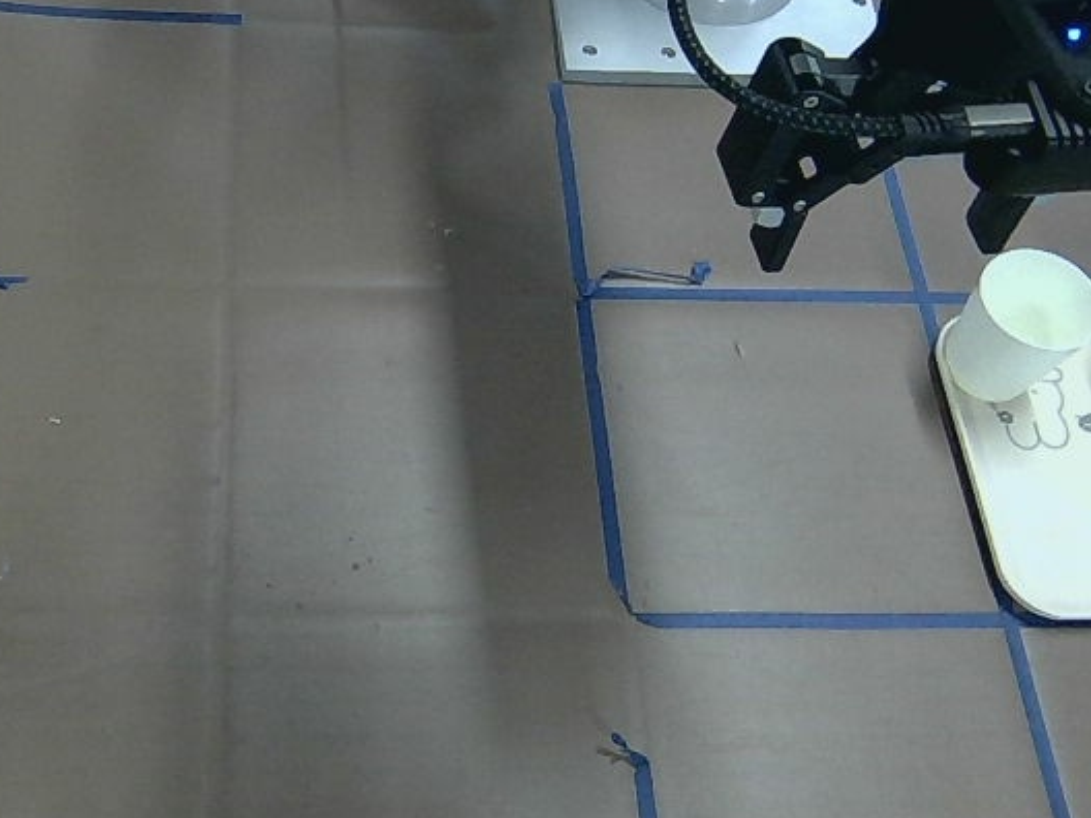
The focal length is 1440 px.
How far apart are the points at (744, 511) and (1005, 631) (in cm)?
16.7
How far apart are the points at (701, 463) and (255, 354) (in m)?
0.296
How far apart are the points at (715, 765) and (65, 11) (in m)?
0.708
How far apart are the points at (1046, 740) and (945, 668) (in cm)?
6.6
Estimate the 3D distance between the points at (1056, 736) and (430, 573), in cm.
37.6
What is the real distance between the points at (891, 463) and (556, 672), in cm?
27.4
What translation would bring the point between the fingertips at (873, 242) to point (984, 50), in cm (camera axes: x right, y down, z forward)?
-1.3, -4.6, -12.9
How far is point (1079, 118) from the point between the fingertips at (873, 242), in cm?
18.0
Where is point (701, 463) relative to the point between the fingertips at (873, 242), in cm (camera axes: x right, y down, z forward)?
1.5, 10.3, 33.6
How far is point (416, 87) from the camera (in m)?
1.067
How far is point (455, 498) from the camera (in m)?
0.898
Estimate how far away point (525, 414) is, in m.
0.937
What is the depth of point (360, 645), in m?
0.852
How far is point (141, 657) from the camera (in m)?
0.837
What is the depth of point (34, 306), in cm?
95.8
